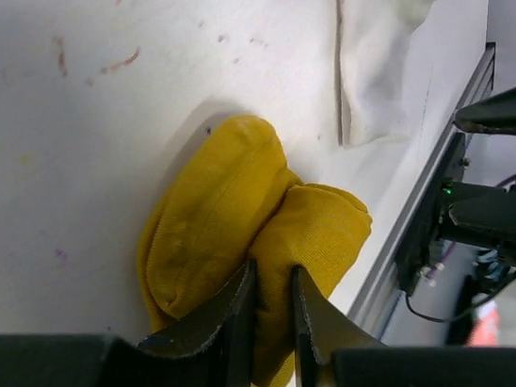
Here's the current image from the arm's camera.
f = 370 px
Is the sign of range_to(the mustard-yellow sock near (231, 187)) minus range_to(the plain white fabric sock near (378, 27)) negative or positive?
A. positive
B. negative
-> B. negative
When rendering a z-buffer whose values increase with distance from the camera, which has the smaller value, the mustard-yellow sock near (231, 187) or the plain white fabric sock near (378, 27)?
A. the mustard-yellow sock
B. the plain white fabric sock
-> A. the mustard-yellow sock
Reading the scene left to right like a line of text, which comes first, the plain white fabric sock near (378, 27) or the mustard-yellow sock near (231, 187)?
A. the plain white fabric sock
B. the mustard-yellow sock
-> B. the mustard-yellow sock
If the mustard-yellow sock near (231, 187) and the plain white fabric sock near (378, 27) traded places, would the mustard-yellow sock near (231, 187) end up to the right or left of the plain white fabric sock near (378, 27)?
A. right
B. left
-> A. right
